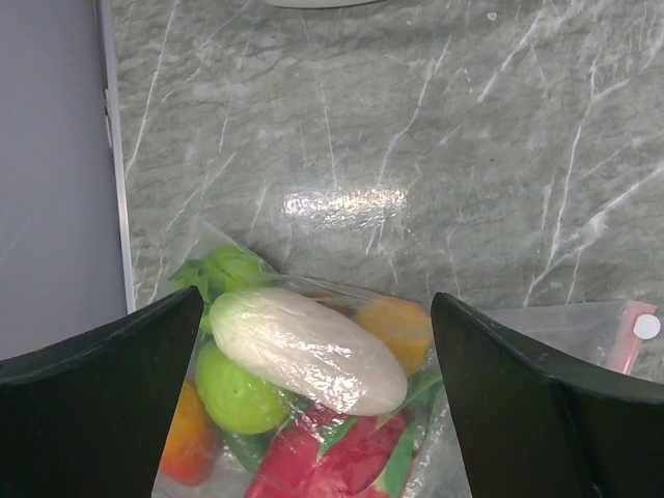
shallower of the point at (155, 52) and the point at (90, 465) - the point at (90, 465)
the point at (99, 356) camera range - 9cm
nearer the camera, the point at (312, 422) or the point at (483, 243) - the point at (312, 422)
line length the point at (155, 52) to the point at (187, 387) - 29cm
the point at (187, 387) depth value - 30cm
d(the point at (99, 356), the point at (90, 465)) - 2cm
